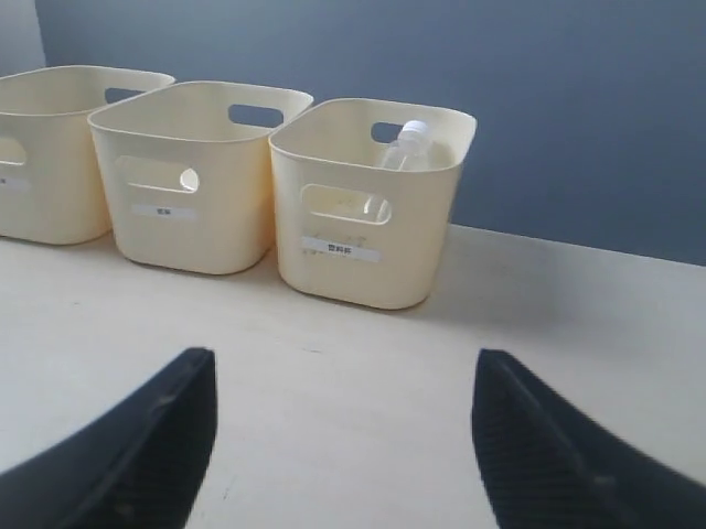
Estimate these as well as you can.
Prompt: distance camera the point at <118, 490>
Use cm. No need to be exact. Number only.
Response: 7

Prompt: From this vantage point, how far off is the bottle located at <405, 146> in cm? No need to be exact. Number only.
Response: 62

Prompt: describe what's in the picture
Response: Three cream plastic bins with handle cutouts and label strips stand in a row on a pale surface against a blue-grey wall, with a clear bottle in the rightmost bin and two dark gripper fingers in the foreground.

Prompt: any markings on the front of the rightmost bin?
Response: Yes, it has a white label strip with dark printed characters below the handle slot.

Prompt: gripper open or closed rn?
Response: open, jaws apart

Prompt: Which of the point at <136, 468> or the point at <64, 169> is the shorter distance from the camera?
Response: point at <136, 468>

